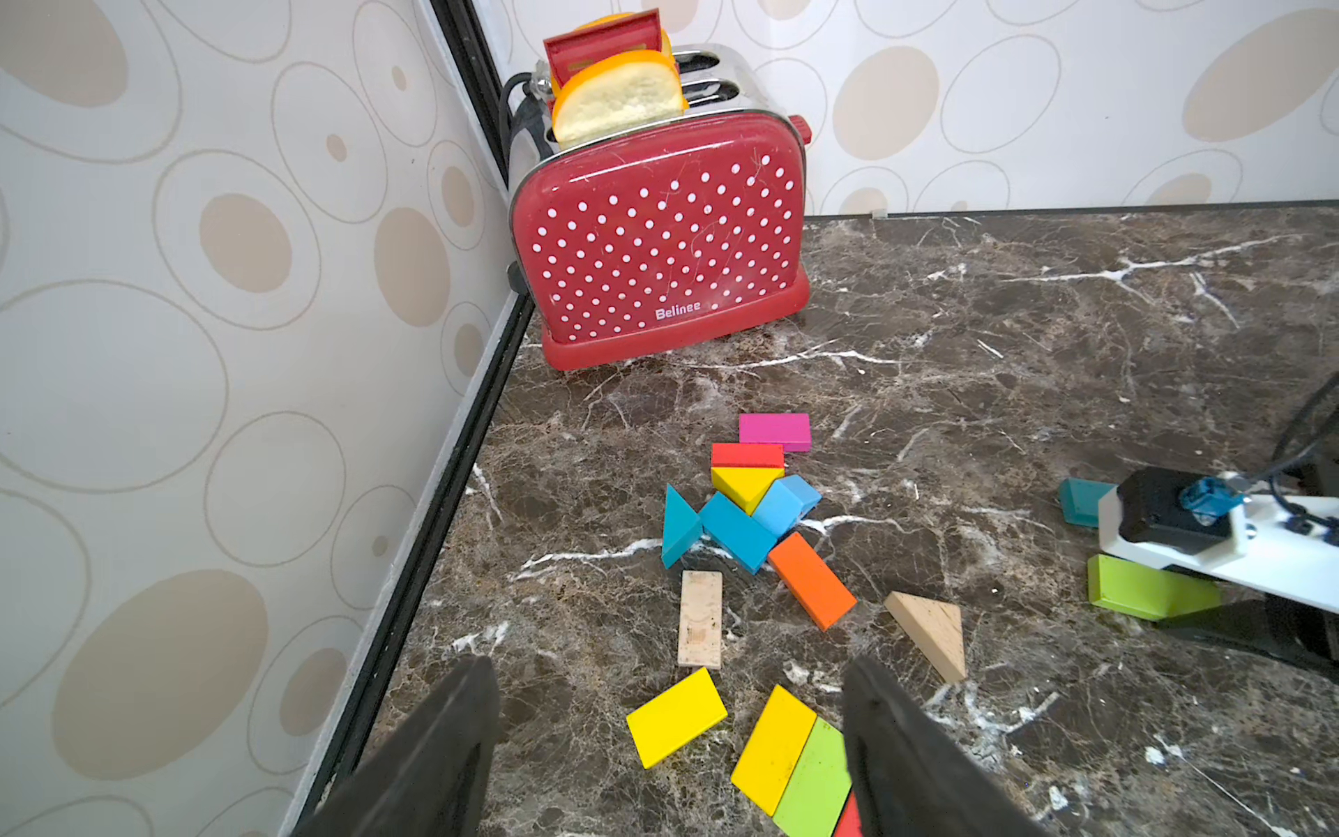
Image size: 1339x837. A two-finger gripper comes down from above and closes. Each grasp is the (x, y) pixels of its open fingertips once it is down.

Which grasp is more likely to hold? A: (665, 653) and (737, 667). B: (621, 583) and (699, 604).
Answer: A

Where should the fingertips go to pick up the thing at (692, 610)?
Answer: [[663, 653], [739, 691]]

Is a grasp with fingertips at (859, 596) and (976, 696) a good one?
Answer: Yes

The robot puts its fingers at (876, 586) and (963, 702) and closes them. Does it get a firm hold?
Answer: Yes

